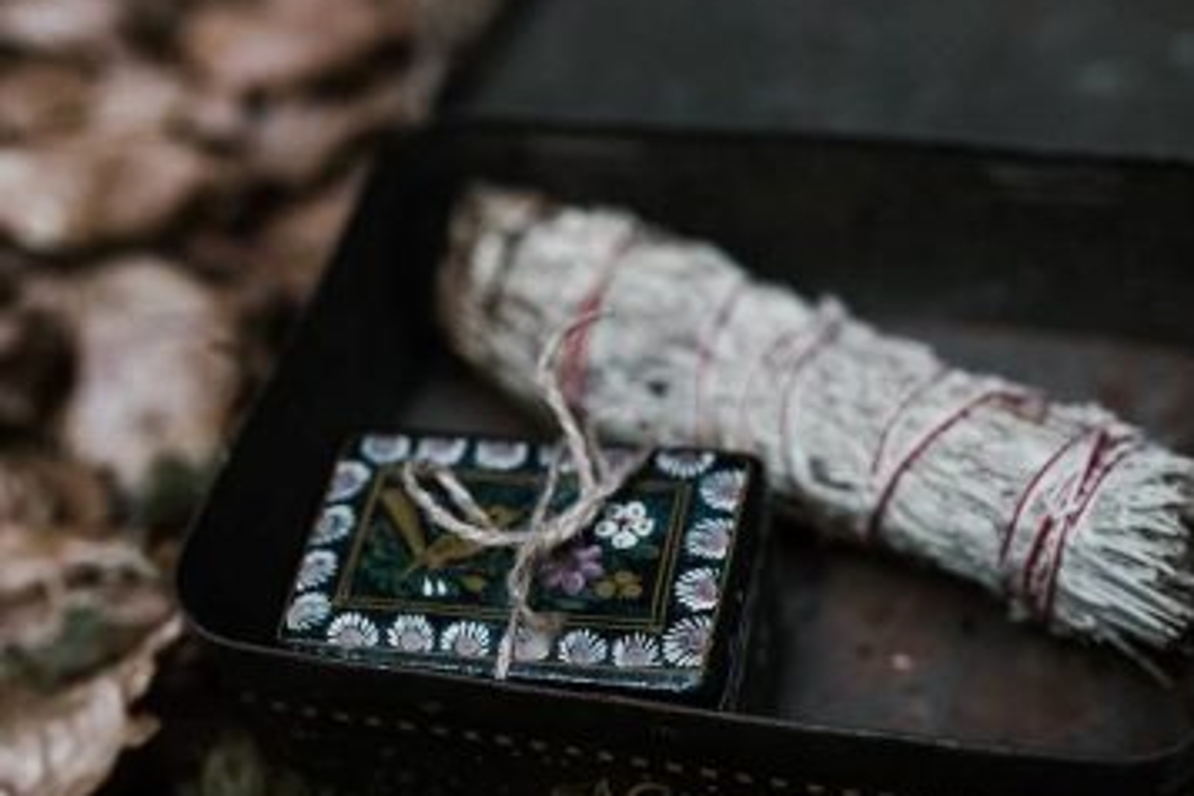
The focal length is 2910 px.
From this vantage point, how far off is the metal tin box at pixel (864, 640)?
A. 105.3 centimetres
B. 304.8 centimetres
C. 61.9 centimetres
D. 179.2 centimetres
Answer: C
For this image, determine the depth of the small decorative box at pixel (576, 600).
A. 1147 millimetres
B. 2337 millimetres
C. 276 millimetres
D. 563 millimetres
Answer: D
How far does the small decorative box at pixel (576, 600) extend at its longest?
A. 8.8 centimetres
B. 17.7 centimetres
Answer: A
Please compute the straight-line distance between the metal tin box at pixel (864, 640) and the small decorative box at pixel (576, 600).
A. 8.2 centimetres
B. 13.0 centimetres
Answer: A
